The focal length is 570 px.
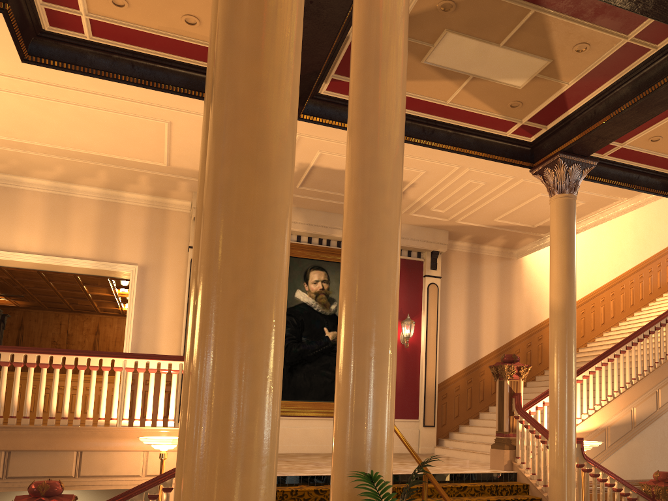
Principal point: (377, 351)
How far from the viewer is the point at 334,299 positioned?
457 inches

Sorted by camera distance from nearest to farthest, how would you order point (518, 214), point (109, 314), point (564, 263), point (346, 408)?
point (346, 408) < point (564, 263) < point (518, 214) < point (109, 314)

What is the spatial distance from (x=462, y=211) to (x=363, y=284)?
27.4 ft

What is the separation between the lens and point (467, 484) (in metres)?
7.89

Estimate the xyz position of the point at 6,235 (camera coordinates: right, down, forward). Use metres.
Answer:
(-6.49, -2.02, 9.86)

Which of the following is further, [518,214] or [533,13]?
[518,214]

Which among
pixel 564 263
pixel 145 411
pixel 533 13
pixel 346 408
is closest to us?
pixel 346 408

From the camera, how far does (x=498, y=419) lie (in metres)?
8.79

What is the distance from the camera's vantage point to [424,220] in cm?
1170

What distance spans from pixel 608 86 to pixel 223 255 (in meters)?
6.19

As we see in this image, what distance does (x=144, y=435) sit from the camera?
6830mm

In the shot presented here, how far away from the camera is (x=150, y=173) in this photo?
971cm

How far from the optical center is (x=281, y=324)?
2199 millimetres

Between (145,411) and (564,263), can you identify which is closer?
(564,263)

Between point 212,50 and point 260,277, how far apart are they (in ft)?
5.65

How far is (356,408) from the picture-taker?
122 inches

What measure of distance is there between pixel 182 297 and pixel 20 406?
6.75 m

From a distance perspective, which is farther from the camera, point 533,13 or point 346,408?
point 533,13

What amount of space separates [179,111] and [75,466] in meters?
4.73

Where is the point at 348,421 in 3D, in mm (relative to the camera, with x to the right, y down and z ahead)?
(-159, 382, 3116)

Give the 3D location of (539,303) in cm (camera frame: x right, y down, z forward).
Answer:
(387, -116, 1375)

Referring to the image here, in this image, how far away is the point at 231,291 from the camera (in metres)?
2.08

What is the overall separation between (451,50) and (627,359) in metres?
6.04
